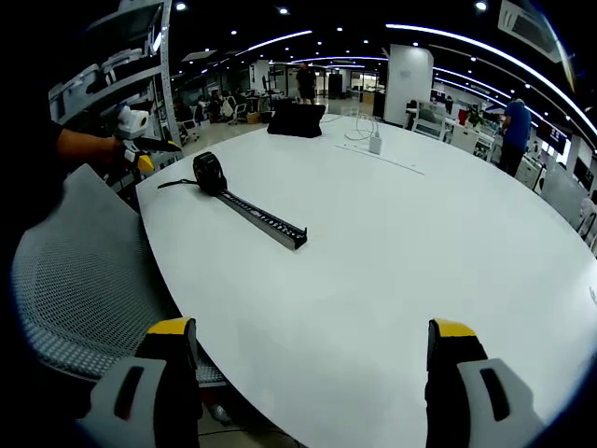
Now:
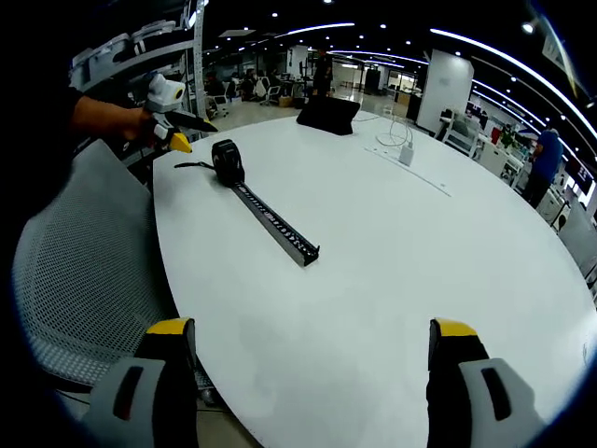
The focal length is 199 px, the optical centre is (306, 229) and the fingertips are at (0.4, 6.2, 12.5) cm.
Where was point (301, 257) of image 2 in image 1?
[291, 241]
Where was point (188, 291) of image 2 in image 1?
[188, 291]
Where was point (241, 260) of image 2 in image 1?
[234, 255]
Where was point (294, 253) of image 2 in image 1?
[283, 239]
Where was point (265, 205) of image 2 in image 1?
[250, 205]
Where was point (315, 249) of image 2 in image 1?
[303, 232]
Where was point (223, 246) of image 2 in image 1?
[216, 246]
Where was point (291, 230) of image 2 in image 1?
[278, 220]
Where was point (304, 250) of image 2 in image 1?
[293, 235]
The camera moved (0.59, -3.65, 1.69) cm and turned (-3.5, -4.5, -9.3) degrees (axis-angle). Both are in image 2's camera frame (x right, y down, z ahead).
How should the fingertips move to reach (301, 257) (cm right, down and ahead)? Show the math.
Match in image 1: (291, 241)
Lens distortion: small
With the camera's turn undone = (291, 241) rotated by (3.5, 4.5, 9.3) degrees = (306, 228)
Parallax in y = 228 - 257 = -29 px
Pixels from centre = 228 - 229 = -1 px
Depth = (focal length × move down - pixels from centre × move ahead) / parallax = (199 × (-3.65) - (-1) × 1.69) / (-29) = (-726.35 - (-1.69)) / (-29) = -724.66 / (-29) = 25.0 cm
Right of the camera = (x - centre x) × depth / focal length = (301 - 306) × 25.0 / 199 = -0.6 cm
Down from the camera = (y - centre y) × depth / focal length = (257 - 229) × 25.0 / 199 = 3.5 cm
Offset = (right, down, depth) - fingertips = (-0.6, 3.5, 25.0) - (0.4, 6.2, 12.5) = (-1.0, -2.7, 12.5) cm
Between the fingers? no
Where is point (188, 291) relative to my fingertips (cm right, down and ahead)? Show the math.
Match in image 1: (188, 291)
Lens distortion: too large to triangulate
Depth by eye ≈ 21.2 cm
Right of the camera ≈ -14.9 cm
Down from the camera ≈ 7.9 cm
Offset = (right, down, depth) - fingertips = (-14.9, 7.9, 21.2) - (0.4, 6.2, 12.5) = (-15.3, 1.7, 8.7) cm
Between the fingers? no
